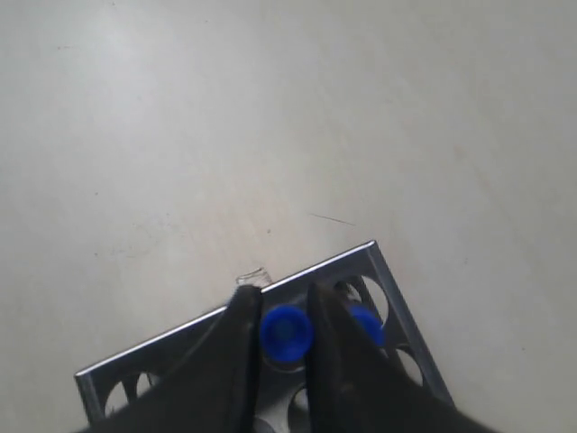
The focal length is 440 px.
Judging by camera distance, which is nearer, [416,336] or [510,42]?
[416,336]

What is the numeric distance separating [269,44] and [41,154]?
14.6 centimetres

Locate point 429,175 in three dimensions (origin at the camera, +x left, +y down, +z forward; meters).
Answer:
(-0.082, -0.013, 0.257)

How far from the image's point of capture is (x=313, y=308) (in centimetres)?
10.2

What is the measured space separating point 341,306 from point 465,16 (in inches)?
10.00

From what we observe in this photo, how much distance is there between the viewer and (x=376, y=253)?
15.2cm

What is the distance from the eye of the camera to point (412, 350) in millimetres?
145

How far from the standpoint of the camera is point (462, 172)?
25.8 centimetres

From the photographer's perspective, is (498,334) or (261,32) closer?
(498,334)

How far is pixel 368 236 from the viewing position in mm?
245

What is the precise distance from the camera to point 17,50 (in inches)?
10.42

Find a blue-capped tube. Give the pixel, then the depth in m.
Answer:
[287, 333], 0.097 m

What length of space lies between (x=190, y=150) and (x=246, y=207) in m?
0.047

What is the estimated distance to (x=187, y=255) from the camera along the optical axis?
23.7 centimetres

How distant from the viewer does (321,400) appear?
0.293ft

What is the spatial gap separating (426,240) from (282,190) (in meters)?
0.084

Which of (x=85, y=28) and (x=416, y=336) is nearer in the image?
(x=416, y=336)

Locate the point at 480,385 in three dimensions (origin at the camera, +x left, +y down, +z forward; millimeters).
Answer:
(-99, 96, 228)
